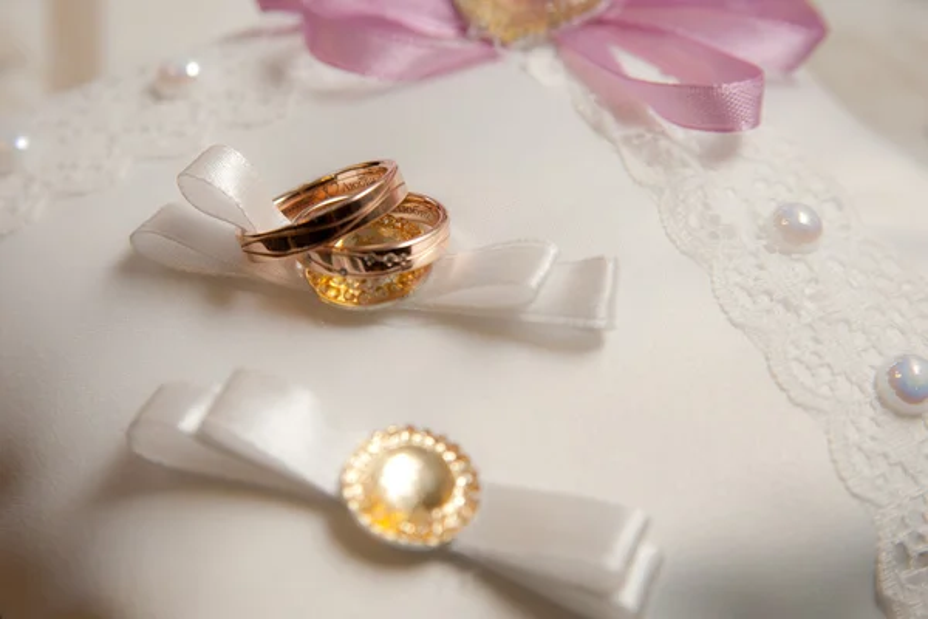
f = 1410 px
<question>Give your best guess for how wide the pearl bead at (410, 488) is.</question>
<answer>Approximately 1.7 cm.</answer>
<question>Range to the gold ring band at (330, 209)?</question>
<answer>Approximately 17.9 cm.</answer>
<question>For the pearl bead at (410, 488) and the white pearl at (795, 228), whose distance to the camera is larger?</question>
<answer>The white pearl.</answer>
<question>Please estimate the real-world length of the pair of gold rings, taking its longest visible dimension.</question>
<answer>Approximately 2.7 cm.</answer>
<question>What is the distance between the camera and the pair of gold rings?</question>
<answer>Approximately 19.3 cm.</answer>
